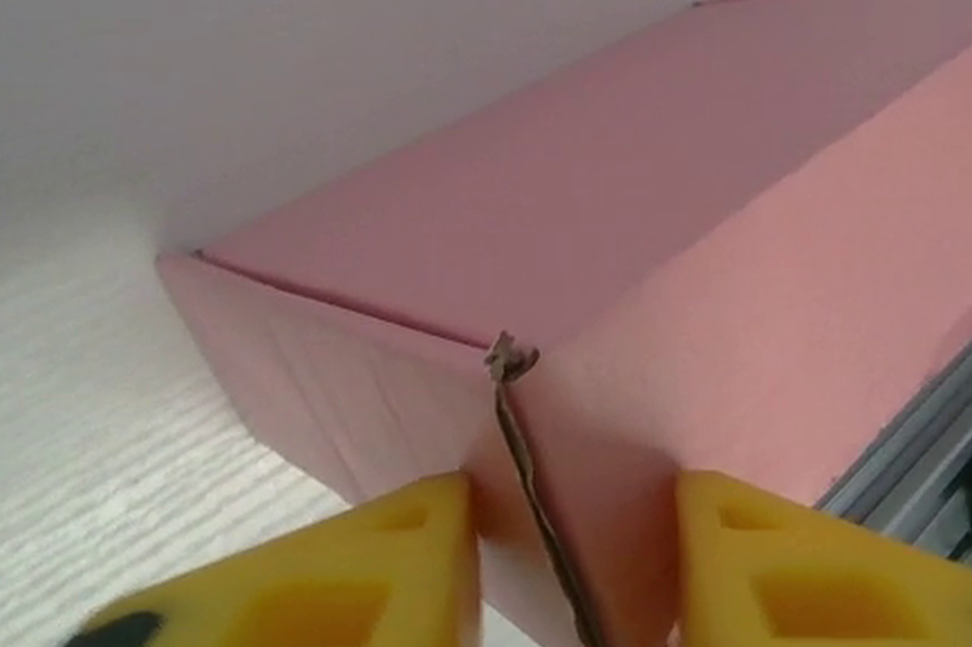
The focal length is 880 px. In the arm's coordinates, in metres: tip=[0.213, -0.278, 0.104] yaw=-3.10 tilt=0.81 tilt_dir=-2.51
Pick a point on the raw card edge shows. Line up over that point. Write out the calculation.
Raw card edge shows: at (578, 601)
Spot straight below the gripper: (555, 522)
Gap right in the image ≈ -0.005 m (as if seen from straight overhead; perspective puts the point's pixel right of the landing spot)
Gap up in the image ≈ -0.003 m
Image right, in the arm's axes = (cos(yaw), sin(yaw)) = (cos(-3.10), sin(-3.10)) = (-0.999, -0.042)
Image up, in the arm's axes = (-sin(yaw), cos(yaw)) = (0.042, -0.999)
Move = gap right × image right + gap up × image up = -0.005 × (-0.999, -0.042) + (-0.003) × (0.042, -0.999) = (0.005, 0.003) m
New position = tip + move = (0.213, -0.278) + (0.005, 0.003) = (0.218, -0.275) m
Distance to move = √(0.005² + 0.003²) = 0.006 m
Lined up before the move (within 0.02 m)? 0.006 < 0.02, so yes
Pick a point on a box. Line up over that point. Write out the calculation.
Box: at (724, 175)
Spot straight below the gripper: (555, 522)
Gap right in the image ≈ 0.025 m
Gap up in the image ≈ 0.037 m
Image right, in the arm's axes = (cos(yaw), sin(yaw)) = (cos(-3.10), sin(-3.10)) = (-0.999, -0.042)
Image up, in the arm's axes = (-sin(yaw), cos(yaw)) = (0.042, -0.999)
Move = gap right × image right + gap up × image up = 0.025 × (-0.999, -0.042) + 0.037 × (0.042, -0.999) = (-0.023, -0.038) m
New position = tip + move = (0.213, -0.278) + (-0.023, -0.038) = (0.190, -0.316) m
Distance to move = √((-0.023)² + (-0.038)²) = 0.044 m
Lined up before the move (within 0.02 m)? 0.044 ≥ 0.02, so no
